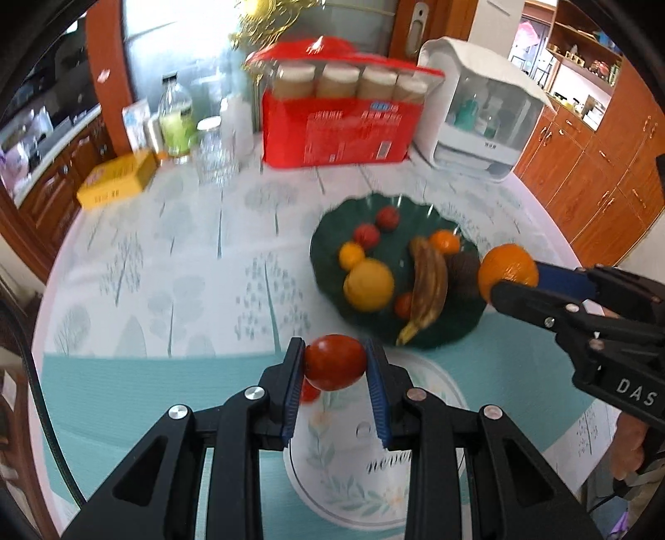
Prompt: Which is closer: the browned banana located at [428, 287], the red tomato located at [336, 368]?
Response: I'd say the red tomato.

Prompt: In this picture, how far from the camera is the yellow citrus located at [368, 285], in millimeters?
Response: It's 255 millimeters away.

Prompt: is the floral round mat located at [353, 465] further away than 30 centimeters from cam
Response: No.

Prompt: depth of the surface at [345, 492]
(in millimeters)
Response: It's 184 millimeters away.

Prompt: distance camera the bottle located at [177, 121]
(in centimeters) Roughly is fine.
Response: 35 centimeters from the camera.

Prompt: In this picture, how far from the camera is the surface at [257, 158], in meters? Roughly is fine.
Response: The camera is 0.44 meters from the surface at [257, 158].

